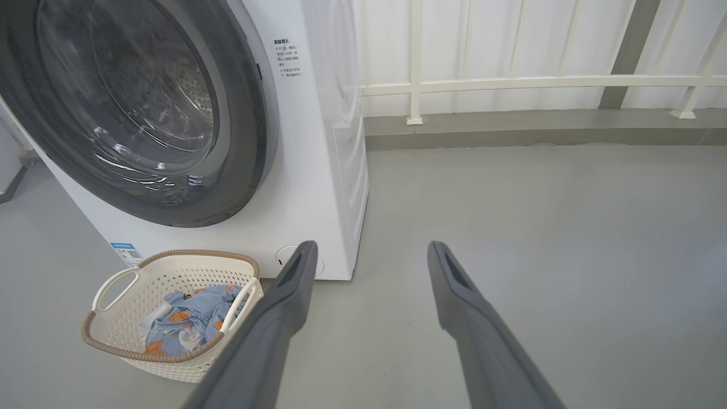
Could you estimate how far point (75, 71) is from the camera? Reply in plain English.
The estimated depth of point (75, 71) from the camera is 17.1 inches.
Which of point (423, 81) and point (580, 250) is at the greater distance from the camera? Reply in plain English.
Seen from the camera, of point (423, 81) and point (580, 250) the further one is point (423, 81).
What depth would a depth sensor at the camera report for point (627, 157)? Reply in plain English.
From the lens, point (627, 157) is about 38.3 inches away.
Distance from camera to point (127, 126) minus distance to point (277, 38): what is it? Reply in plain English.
The depth of point (127, 126) exceeds that of point (277, 38) by 6.4 inches.
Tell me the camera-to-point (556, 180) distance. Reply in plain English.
Relative to the camera, point (556, 180) sits at a depth of 35.5 inches.
